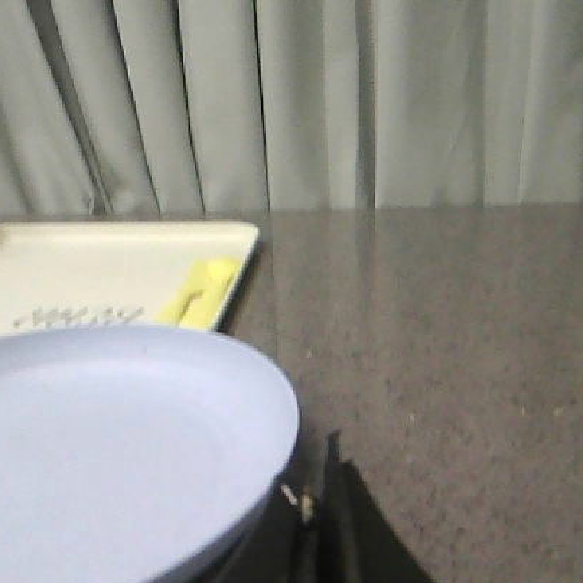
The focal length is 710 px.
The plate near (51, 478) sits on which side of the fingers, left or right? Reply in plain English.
The side of the gripper that the plate near (51, 478) is on is the left.
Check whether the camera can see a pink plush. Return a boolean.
False
